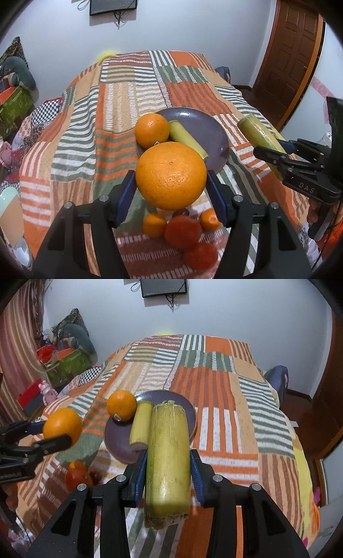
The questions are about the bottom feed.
Before I do anything, I need to know how wide the yellow-green stalk seen at (168, 461) is. Round it.
3 centimeters
distance from camera to the yellow-green stalk seen at (168, 461)? Round it.
9 centimeters
